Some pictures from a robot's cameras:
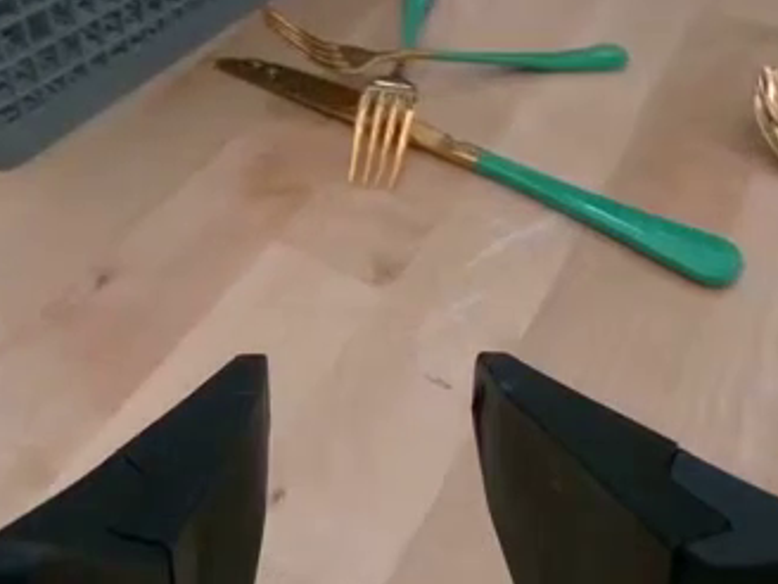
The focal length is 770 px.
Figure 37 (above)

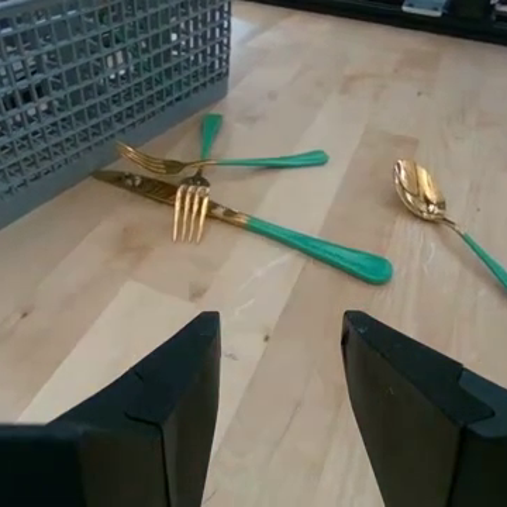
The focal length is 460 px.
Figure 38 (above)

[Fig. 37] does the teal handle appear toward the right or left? right
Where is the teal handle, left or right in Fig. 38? right
